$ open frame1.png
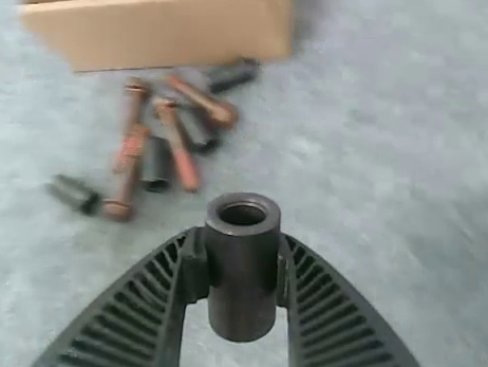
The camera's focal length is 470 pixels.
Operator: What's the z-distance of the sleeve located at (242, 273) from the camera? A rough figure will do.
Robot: 12 cm
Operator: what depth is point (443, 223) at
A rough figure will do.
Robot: 27 cm
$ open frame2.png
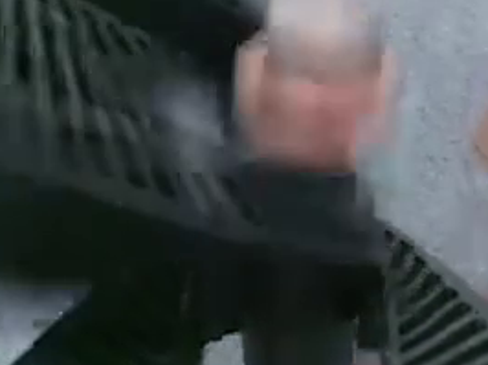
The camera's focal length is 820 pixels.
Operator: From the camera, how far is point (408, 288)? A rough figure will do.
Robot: 11 cm
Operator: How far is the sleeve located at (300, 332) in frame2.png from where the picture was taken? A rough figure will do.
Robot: 13 cm
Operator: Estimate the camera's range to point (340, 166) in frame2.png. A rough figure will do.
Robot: 12 cm
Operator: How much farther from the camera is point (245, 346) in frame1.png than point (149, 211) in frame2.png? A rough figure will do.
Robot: 18 cm
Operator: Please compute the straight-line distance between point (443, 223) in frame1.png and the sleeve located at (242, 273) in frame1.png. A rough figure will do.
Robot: 19 cm
